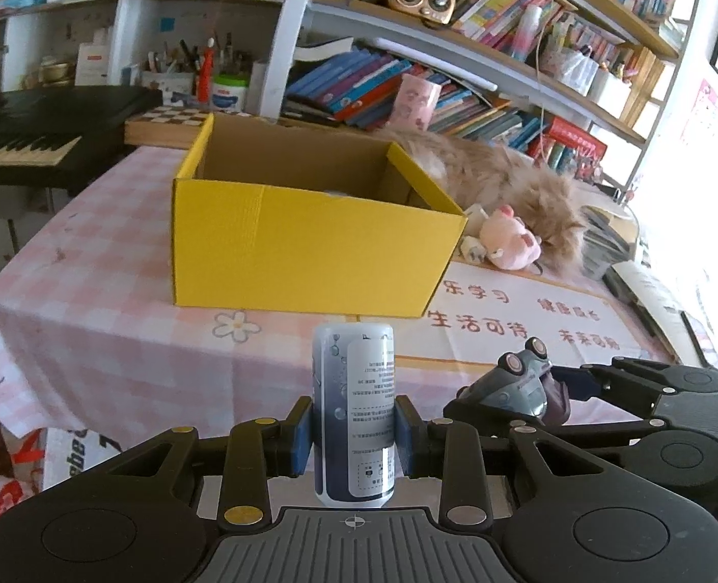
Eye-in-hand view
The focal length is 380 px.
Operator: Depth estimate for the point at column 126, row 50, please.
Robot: 65.1 cm
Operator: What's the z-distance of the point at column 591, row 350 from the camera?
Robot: 43.5 cm
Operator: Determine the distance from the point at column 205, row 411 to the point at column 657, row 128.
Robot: 115.4 cm
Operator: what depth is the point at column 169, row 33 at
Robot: 76.7 cm
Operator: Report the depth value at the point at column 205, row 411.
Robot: 31.6 cm
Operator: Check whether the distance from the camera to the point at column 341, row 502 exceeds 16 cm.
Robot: No
